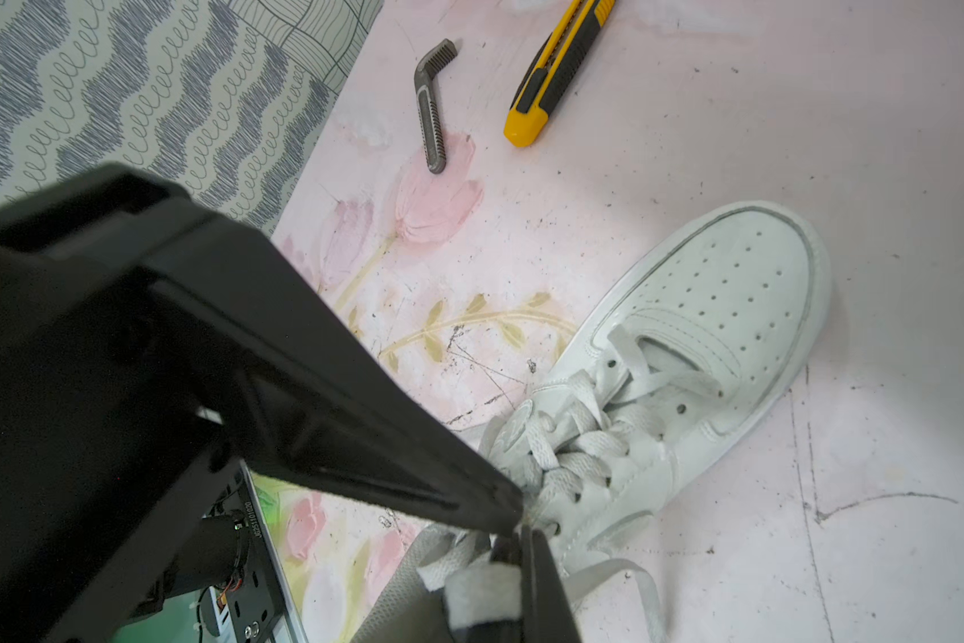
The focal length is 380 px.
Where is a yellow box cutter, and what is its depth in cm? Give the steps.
Position in the image: (557, 62)
Endpoints: (536, 56), (573, 77)
Span in pixels = sqrt((573 - 536)^2 + (77 - 56)^2) = 43 px
True span ≈ 3.3 cm
Depth = focal length * true span / span in pixels = 380 * 3.3 / 43 = 29.2 cm
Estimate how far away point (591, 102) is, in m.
0.281
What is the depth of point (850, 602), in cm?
16.6
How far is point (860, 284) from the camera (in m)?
0.182
